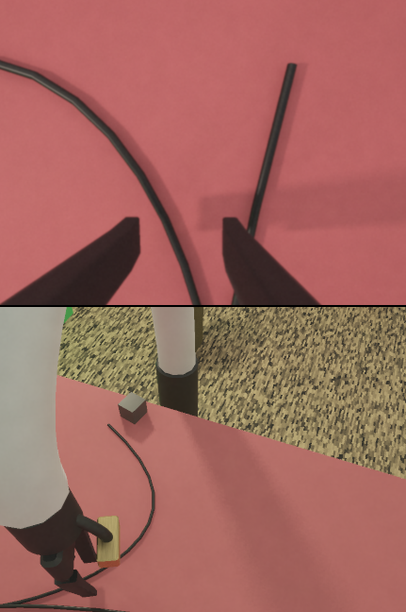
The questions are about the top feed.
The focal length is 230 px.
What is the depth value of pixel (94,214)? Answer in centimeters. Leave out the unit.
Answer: 13.9
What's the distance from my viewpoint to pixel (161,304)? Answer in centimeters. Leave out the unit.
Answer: 14.2
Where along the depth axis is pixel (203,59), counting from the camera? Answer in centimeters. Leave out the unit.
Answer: 13.7
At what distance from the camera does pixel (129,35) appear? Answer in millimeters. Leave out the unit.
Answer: 135
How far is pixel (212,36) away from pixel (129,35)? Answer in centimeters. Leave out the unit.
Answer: 4.8
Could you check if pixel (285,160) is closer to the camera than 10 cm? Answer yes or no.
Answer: No.
